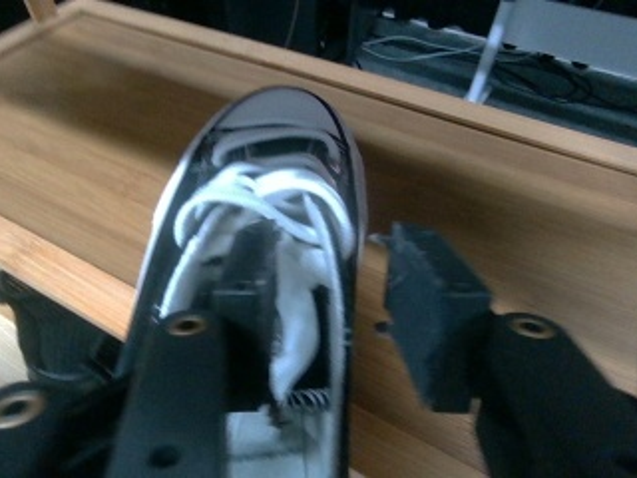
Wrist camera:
Prompt: depth of the spot at pixel x=122, y=84
In cm, please.
Response: 29

Prompt: Pick the farther one: the spot at pixel x=202, y=34 or the spot at pixel x=466, y=90.
Response: spot at pixel x=466, y=90

Prompt: How far away does the spot at pixel x=90, y=377 sit from the point where this was shot? In cm, please.
Response: 29

Prompt: Range to the spot at pixel x=285, y=30? In cm, please.
Response: 136

Prompt: Is distance camera to the spot at pixel x=174, y=377 smaller than 3 cm?
Response: nope

Prompt: Could you estimate how far the spot at pixel x=112, y=301 is from the camera? In cm, please.
Response: 18

